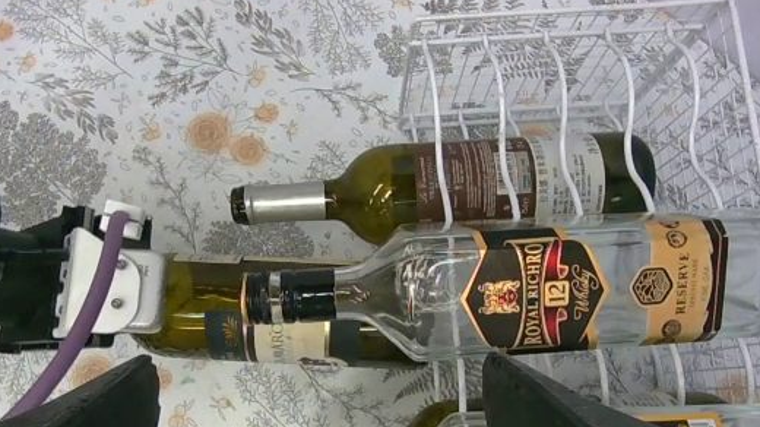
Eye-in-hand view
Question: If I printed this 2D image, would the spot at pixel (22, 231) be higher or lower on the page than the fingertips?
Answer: The spot at pixel (22, 231) is higher in the 2D image.

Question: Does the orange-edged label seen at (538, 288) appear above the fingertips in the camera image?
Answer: Yes.

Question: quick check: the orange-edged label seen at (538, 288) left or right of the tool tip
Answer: The answer is right.

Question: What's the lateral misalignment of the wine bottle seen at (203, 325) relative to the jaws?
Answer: Just about 7.3 cm to the left.

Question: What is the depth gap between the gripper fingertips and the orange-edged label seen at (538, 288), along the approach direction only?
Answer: 9.8 cm forward.

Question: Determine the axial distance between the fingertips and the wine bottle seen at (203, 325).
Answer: The wine bottle seen at (203, 325) is 13.5 cm ahead.

